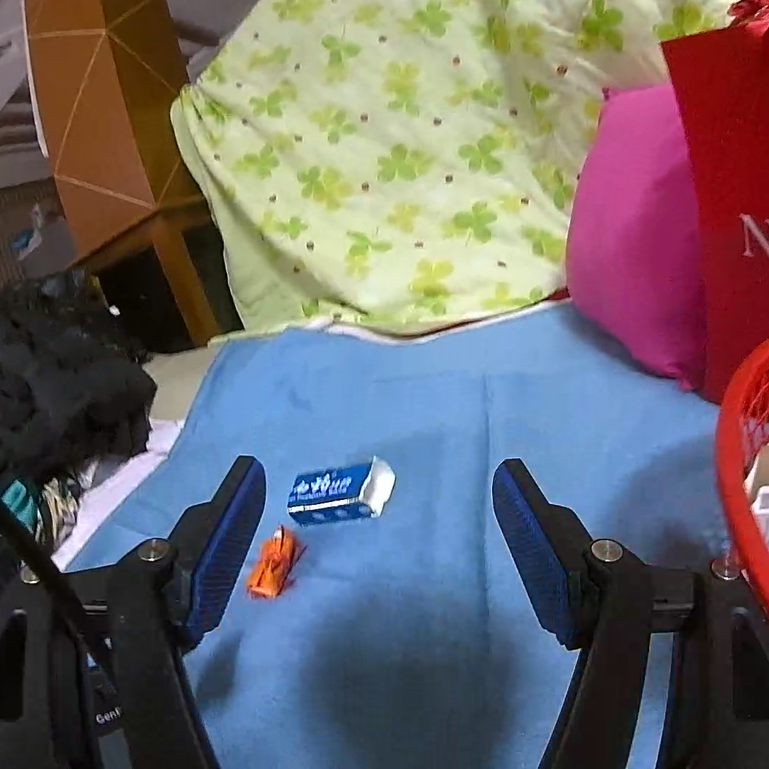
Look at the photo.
What does the blue toothpaste box seen at (330, 495) measure lengthwise? Give it in centimetres. Just the number. 10.3
depth of the blue toothpaste box seen at (330, 495)
Give it in centimetres. Just the number. 37.6
